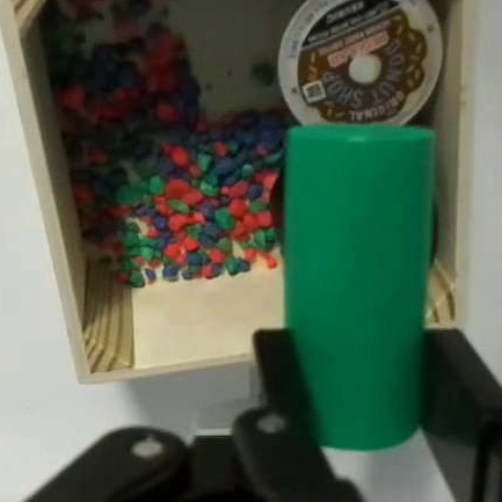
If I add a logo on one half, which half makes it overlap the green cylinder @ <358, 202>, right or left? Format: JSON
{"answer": "right"}
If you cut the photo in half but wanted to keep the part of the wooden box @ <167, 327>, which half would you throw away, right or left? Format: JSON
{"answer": "right"}
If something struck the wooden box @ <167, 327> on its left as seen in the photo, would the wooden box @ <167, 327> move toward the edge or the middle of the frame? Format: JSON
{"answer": "the middle"}
